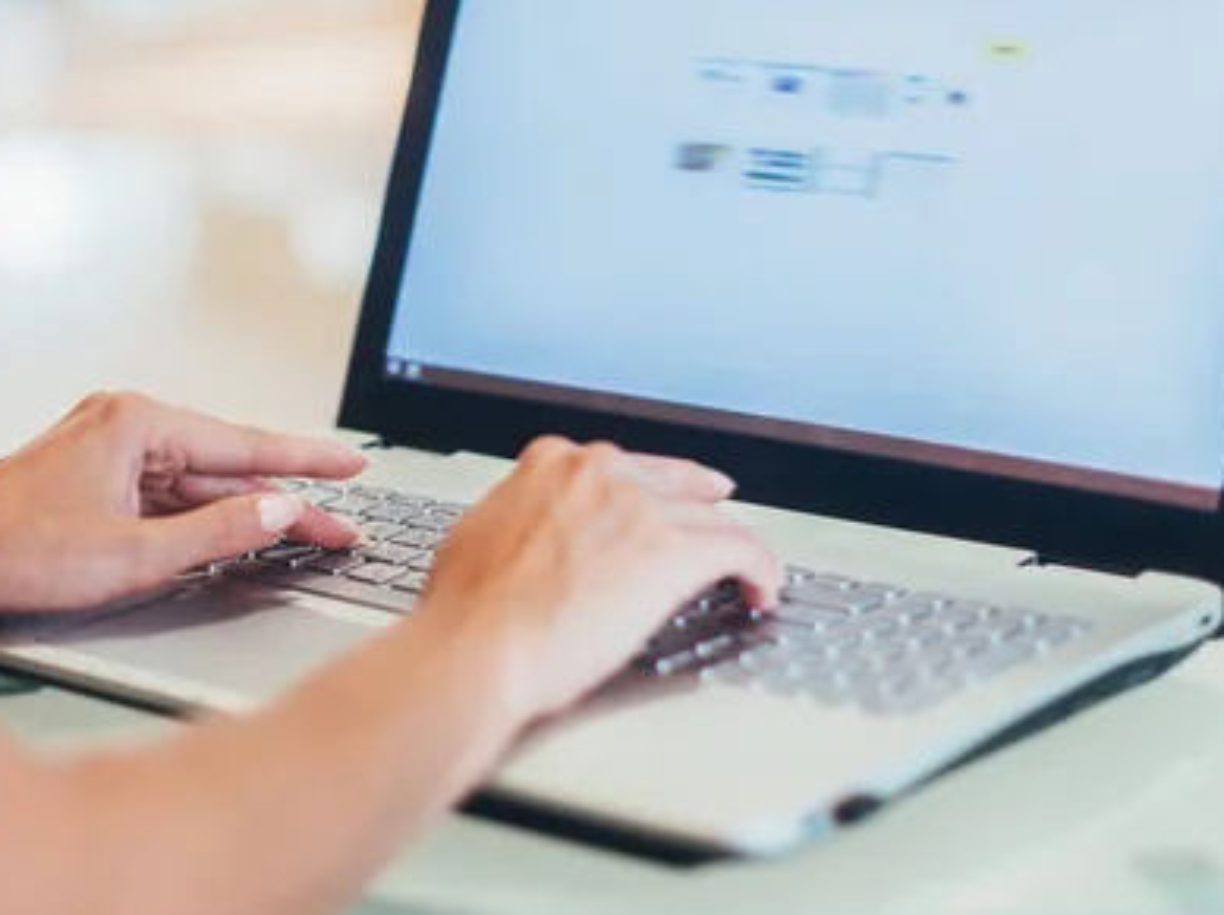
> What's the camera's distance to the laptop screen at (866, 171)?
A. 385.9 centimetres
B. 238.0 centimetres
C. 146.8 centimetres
C
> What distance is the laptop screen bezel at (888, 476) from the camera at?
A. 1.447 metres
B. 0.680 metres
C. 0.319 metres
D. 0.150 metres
A
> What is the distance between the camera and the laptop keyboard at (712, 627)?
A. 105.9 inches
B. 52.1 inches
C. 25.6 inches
B
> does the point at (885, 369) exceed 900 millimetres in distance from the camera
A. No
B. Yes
B
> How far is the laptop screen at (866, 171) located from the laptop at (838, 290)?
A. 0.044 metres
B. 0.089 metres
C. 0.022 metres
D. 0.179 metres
A
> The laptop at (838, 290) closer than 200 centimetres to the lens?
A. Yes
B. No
A
